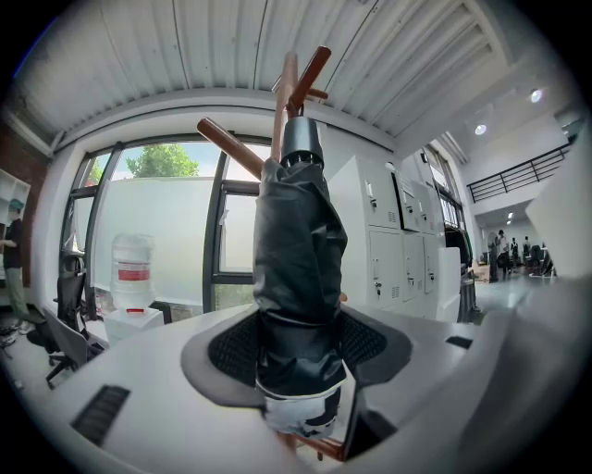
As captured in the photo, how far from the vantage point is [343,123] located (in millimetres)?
1292

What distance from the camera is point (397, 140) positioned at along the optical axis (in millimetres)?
1508

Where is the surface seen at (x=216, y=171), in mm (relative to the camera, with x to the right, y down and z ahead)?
(-763, -627, 1158)

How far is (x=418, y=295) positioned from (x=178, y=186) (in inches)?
88.59

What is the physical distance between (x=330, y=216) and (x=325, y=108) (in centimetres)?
184.0

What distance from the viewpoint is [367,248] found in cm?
67.0

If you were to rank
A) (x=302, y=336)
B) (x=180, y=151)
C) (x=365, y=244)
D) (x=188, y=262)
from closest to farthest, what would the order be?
(x=302, y=336), (x=365, y=244), (x=188, y=262), (x=180, y=151)

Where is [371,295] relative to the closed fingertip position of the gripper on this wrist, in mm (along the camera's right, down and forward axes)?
(371, 245, 524)

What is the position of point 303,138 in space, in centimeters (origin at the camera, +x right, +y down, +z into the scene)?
(0.5, -7.6, 9.5)

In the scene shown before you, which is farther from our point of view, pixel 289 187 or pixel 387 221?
pixel 387 221

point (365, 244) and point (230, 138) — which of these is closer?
point (230, 138)

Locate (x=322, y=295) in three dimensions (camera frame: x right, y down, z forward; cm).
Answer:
(1.4, 3.3, 7.4)

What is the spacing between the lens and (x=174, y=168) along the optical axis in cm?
110.5

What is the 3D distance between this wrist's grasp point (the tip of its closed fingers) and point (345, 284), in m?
0.794

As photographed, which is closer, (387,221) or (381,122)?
(387,221)

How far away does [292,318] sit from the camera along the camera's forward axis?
0.241 feet

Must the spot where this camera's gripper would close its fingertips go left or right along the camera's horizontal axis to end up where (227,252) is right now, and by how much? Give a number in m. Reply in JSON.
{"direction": "left", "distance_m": 0.626}

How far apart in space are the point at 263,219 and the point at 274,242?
0.015 meters

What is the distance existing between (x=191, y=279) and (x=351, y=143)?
216.9 centimetres

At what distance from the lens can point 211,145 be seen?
1.251m

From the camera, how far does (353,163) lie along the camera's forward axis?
776 mm

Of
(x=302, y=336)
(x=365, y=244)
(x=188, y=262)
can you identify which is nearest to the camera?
(x=302, y=336)

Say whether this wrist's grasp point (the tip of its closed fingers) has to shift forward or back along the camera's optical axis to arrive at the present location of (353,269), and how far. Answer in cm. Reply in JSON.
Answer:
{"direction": "forward", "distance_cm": 64.1}

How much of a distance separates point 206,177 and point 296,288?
5.125 ft

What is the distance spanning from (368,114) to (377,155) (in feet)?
1.740

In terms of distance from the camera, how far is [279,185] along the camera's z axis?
0.079 meters

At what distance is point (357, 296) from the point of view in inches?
27.27
